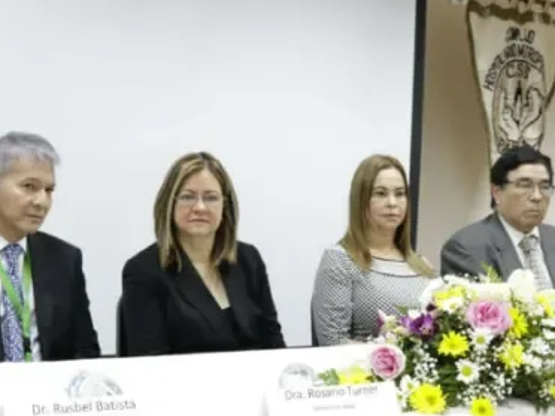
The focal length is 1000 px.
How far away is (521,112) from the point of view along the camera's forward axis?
5474 mm

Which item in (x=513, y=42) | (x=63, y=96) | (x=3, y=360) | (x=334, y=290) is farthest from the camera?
(x=513, y=42)

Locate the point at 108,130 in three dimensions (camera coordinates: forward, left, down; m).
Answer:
(3.99, 0.68, -0.31)

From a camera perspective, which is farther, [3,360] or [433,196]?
[433,196]

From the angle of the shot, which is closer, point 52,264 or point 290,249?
point 52,264

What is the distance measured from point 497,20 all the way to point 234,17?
5.78ft

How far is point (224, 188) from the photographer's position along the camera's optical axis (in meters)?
2.82

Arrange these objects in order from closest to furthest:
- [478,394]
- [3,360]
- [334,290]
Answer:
[478,394] → [3,360] → [334,290]

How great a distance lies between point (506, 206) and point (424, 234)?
2167 mm

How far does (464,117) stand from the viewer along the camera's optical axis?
18.6 feet

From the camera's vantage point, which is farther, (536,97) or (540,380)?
(536,97)

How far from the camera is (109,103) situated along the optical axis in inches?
157

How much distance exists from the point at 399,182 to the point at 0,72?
1.64 meters

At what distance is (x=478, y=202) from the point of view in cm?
576

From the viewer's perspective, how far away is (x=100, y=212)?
399 cm

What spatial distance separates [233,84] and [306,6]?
0.50 metres

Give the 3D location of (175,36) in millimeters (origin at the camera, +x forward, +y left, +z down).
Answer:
(4134, 427, -716)

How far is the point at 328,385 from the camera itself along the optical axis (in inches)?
68.1

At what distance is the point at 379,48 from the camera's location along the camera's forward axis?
4641mm

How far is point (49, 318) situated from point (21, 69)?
1552 millimetres

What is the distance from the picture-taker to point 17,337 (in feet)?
8.19

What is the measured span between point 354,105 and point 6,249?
2.36 meters

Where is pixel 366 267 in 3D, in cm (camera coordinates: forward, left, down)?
(301, -26, 18)
